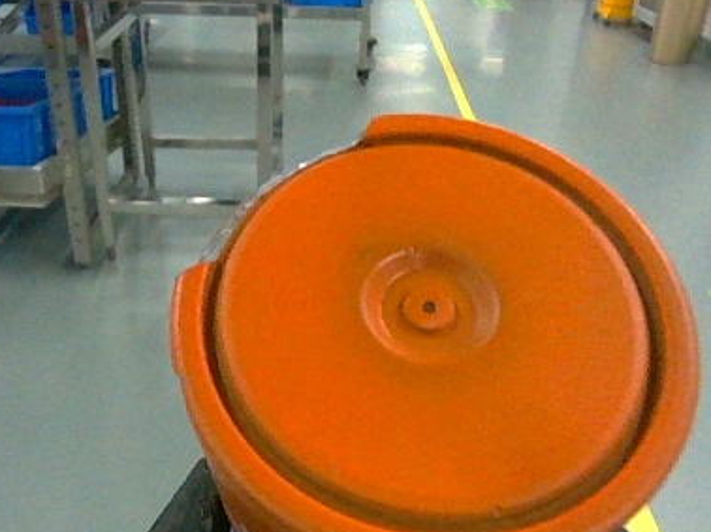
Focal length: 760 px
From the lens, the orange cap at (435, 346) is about 7 centimeters away.
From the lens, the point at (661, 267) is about 7 centimeters away.
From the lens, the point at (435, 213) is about 7 centimeters away.
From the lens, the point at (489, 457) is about 6 centimeters away.
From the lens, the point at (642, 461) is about 7 centimeters away.
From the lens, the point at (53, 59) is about 186 centimeters away.
